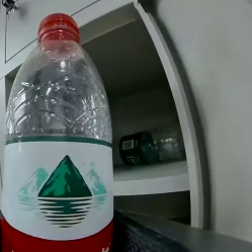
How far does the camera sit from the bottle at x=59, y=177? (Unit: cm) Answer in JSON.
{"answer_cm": 5.4}
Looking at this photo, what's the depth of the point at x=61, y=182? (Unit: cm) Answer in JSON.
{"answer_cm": 5.4}
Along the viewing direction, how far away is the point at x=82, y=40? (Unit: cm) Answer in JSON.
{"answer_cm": 19.9}
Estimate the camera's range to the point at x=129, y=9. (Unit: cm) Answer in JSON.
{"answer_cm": 17.7}
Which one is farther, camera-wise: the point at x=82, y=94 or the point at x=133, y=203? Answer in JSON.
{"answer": "point at x=133, y=203"}
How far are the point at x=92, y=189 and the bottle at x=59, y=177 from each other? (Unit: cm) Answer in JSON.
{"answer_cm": 1.6}
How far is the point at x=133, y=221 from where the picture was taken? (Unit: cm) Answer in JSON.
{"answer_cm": 7.1}
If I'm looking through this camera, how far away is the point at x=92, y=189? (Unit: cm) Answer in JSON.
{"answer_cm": 6.3}
